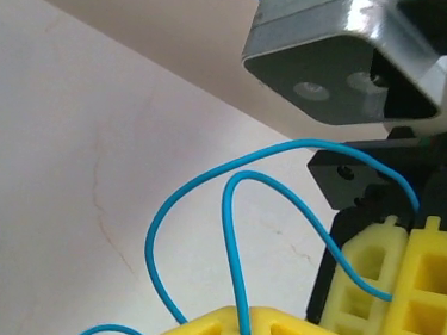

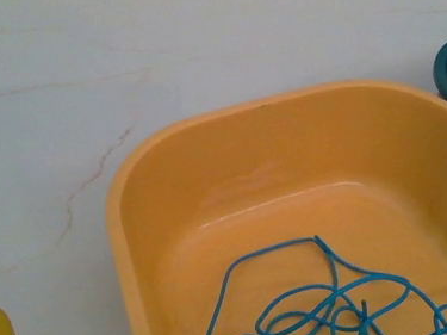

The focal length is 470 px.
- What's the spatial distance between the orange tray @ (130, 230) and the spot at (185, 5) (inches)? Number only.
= 11.7
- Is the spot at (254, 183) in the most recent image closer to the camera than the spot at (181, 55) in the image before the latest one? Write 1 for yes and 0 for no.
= 1
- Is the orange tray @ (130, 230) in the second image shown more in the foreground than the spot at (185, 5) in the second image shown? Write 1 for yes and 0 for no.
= 1
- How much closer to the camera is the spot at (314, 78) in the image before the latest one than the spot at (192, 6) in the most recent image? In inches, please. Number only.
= 12.0
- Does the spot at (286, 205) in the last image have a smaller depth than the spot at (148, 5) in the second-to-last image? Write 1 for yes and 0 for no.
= 1
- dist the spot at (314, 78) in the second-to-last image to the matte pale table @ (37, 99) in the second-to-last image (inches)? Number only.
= 18.0
